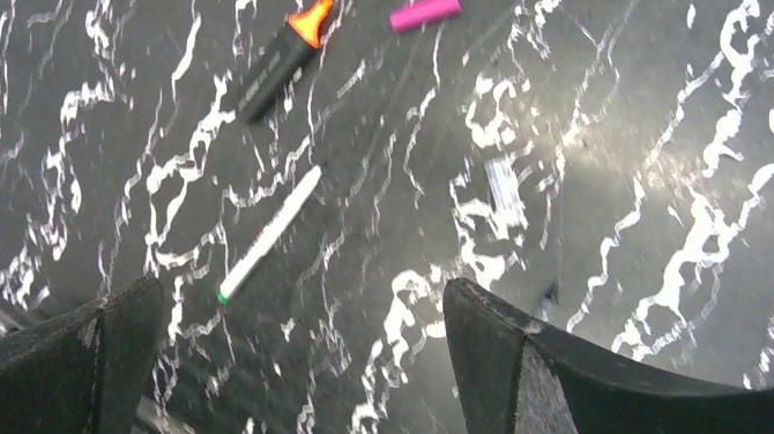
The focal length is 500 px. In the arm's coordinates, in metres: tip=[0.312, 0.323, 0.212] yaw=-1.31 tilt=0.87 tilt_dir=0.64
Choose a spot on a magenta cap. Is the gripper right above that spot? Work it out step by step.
Magenta cap: pixel (436, 7)
Going straight down, the gripper lands at: (428, 231)
Offset right in the image ≈ 0.006 m
Offset up in the image ≈ 0.136 m
Image right, in the arm's axes = (cos(yaw), sin(yaw)) = (cos(-1.31), sin(-1.31)) = (0.258, -0.966)
Image up, in the arm's axes = (-sin(yaw), cos(yaw)) = (0.966, 0.258)
Move = offset right × image right + offset up × image up = 0.006 × (0.258, -0.966) + 0.136 × (0.966, 0.258) = (0.133, 0.029) m
Target = tip + move = (0.312, 0.323) + (0.133, 0.029) = (0.445, 0.352) m
Distance to move = √(0.133² + 0.029²) = 0.136 m
Lined up (within 0.02 m)? 0.136 ≥ 0.02, so no
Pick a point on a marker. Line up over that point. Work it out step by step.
Marker: pixel (296, 197)
Going straight down, the gripper lands at: (428, 231)
Offset right in the image ≈ -0.091 m
Offset up in the image ≈ 0.022 m
Image right, in the arm's axes = (cos(yaw), sin(yaw)) = (cos(-1.31), sin(-1.31)) = (0.258, -0.966)
Image up, in the arm's axes = (-sin(yaw), cos(yaw)) = (0.966, 0.258)
Move = offset right × image right + offset up × image up = -0.091 × (0.258, -0.966) + 0.022 × (0.966, 0.258) = (-0.002, 0.094) m
Target = tip + move = (0.312, 0.323) + (-0.002, 0.094) = (0.310, 0.417) m
Distance to move = √((-0.002)² + 0.094²) = 0.094 m
Lined up before moving (within 0.02 m)? 0.094 ≥ 0.02, so no
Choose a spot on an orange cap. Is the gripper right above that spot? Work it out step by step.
Orange cap: pixel (306, 21)
Going straight down, the gripper lands at: (428, 231)
Offset right in the image ≈ -0.076 m
Offset up in the image ≈ 0.137 m
Image right, in the arm's axes = (cos(yaw), sin(yaw)) = (cos(-1.31), sin(-1.31)) = (0.258, -0.966)
Image up, in the arm's axes = (-sin(yaw), cos(yaw)) = (0.966, 0.258)
Move = offset right × image right + offset up × image up = -0.076 × (0.258, -0.966) + 0.137 × (0.966, 0.258) = (0.113, 0.109) m
Target = tip + move = (0.312, 0.323) + (0.113, 0.109) = (0.425, 0.432) m
Distance to move = √(0.113² + 0.109²) = 0.157 m
Lined up (within 0.02 m)? 0.157 ≥ 0.02, so no
